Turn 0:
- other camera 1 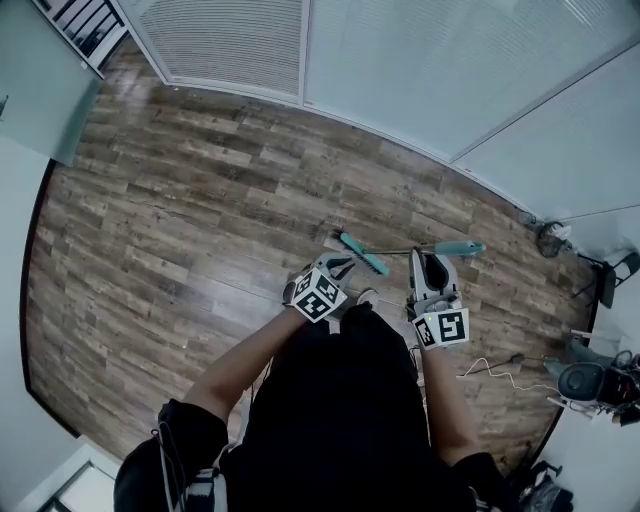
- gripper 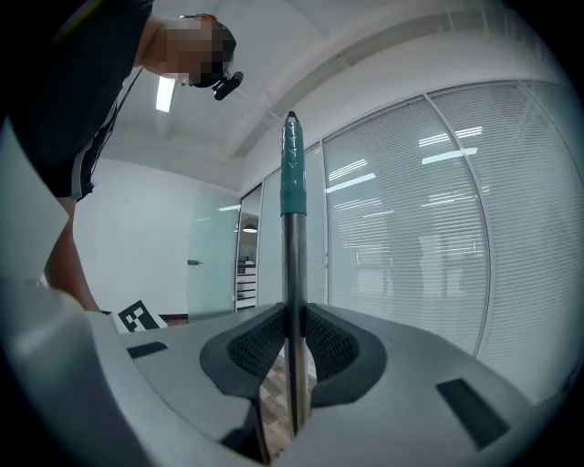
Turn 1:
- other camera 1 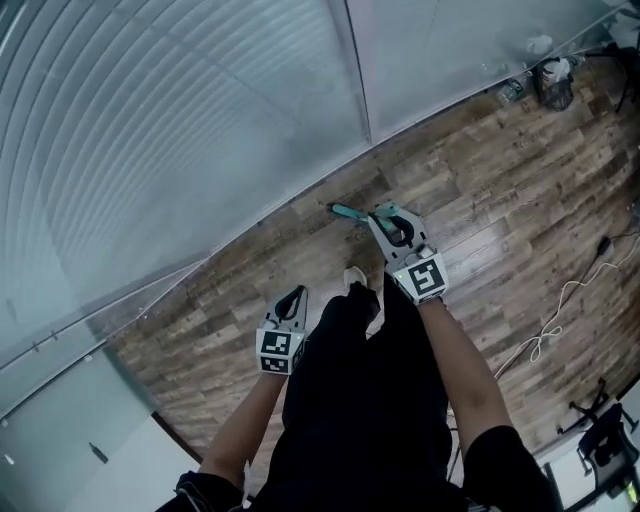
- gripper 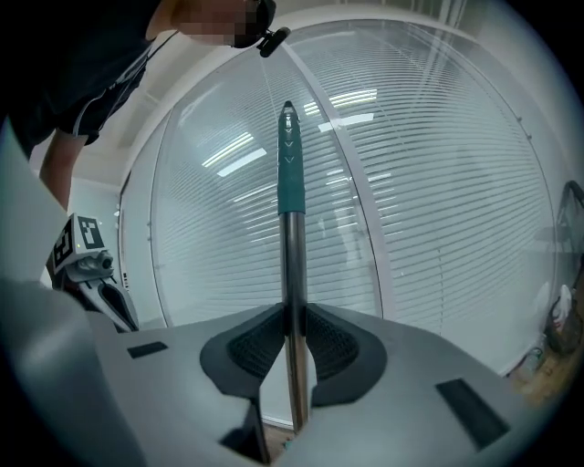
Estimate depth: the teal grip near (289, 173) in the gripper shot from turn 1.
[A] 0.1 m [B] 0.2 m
[A]
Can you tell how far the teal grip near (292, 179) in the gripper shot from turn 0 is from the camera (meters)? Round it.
0.1 m.
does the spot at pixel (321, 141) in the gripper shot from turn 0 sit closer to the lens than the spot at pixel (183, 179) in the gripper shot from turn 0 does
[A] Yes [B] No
[A]
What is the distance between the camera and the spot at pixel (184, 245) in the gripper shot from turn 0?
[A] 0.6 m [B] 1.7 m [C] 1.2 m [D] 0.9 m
[B]
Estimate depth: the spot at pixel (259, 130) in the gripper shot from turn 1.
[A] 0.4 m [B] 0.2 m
[A]
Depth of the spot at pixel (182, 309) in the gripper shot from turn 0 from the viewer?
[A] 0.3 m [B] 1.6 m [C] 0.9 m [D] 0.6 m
[B]
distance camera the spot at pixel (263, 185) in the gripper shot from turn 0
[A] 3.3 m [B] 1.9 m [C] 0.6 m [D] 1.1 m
[B]
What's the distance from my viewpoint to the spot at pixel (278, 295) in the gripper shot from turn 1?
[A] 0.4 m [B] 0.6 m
[A]
